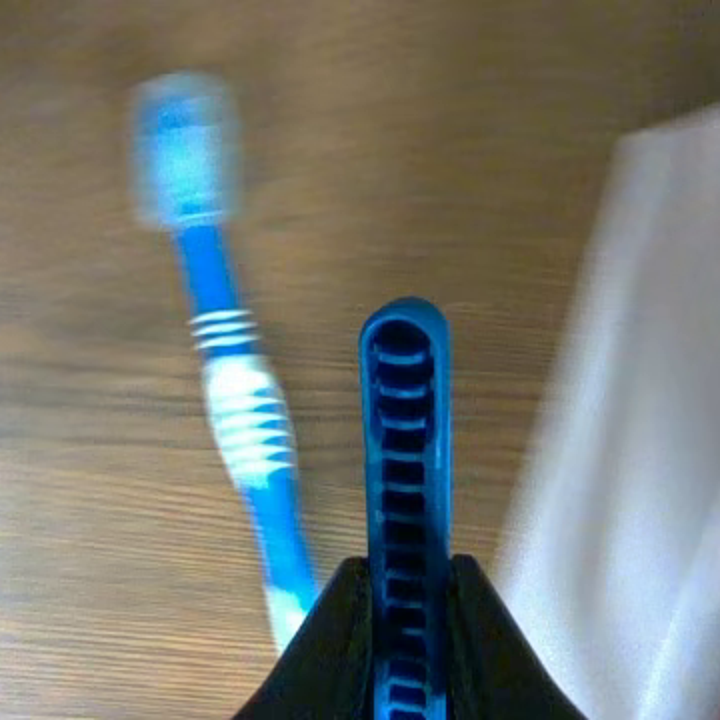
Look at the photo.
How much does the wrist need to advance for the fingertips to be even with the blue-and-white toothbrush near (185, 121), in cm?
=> About 11.2 cm.
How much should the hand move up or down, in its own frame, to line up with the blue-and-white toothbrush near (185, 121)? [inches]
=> Up: 2.1 in.
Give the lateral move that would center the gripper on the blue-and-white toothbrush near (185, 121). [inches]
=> Left: 2.4 in.
